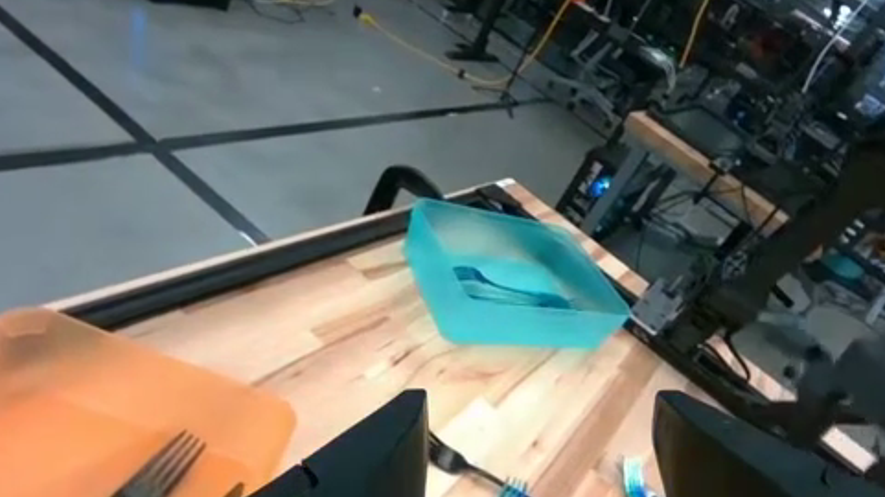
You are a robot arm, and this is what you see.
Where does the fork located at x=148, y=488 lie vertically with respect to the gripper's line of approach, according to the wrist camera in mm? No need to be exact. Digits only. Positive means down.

169

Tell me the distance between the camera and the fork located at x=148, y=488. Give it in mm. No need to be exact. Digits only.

361

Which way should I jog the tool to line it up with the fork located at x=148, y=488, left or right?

left

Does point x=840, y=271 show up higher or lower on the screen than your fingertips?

higher

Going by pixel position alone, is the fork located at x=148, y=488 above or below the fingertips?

below

